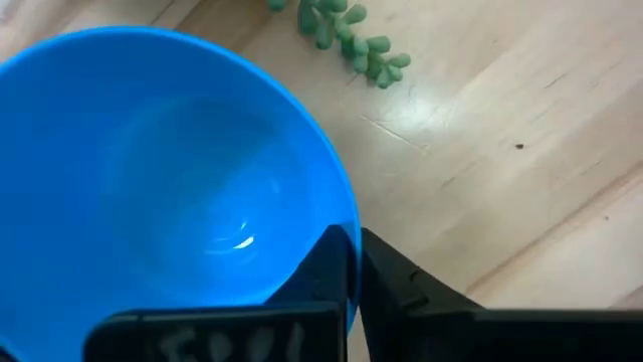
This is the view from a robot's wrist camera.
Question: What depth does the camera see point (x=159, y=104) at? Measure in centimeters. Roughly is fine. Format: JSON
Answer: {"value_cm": 12}

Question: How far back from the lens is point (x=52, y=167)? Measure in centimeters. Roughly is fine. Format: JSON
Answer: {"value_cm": 11}

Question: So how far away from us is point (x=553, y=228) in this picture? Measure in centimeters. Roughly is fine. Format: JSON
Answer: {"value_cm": 15}

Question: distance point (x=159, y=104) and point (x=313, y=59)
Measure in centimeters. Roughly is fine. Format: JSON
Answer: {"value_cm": 6}

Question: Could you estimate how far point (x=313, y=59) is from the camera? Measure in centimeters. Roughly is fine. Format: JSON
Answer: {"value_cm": 13}

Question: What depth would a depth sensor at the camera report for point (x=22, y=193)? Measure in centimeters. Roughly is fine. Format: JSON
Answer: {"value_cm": 11}

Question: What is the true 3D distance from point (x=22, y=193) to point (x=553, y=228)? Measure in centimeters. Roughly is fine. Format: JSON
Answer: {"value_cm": 21}

